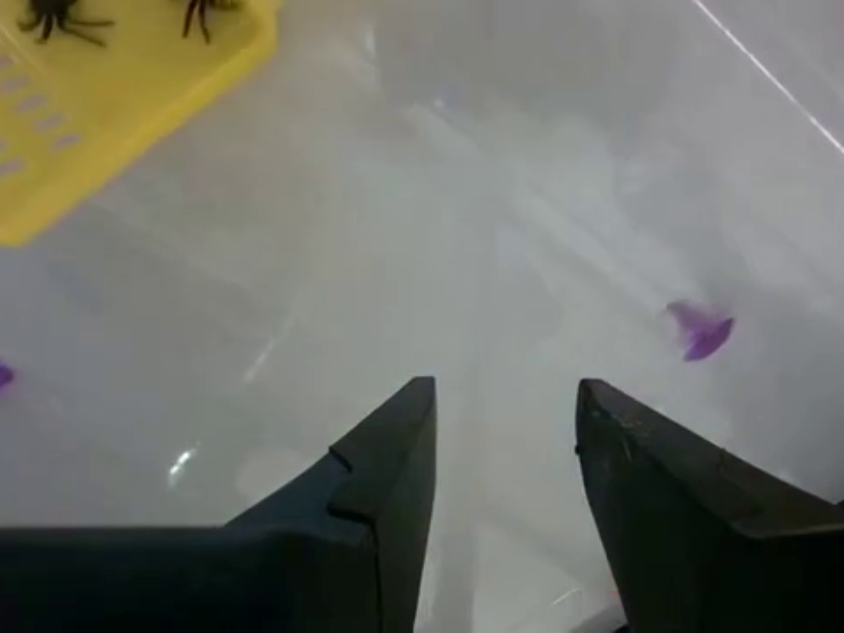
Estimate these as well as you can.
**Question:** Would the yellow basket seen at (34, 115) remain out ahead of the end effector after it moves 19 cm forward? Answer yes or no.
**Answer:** No

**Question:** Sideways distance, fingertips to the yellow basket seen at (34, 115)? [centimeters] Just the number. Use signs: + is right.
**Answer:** -15.2

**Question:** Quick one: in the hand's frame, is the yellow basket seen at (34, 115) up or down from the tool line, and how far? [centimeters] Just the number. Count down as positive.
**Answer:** -5.2

